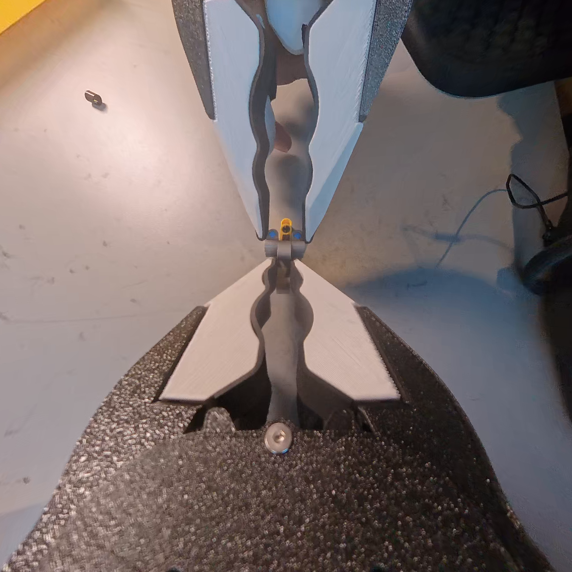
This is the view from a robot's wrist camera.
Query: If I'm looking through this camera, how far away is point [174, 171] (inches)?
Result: I'd say 7.1 in.
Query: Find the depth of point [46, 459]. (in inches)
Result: Around 5.5 in.
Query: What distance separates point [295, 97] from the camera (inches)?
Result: Around 7.8 in.
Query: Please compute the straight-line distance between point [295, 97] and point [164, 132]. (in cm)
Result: Around 10.9 cm.
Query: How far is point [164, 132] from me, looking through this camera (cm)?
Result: That's 18.7 cm.
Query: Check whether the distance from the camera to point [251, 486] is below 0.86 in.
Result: No.
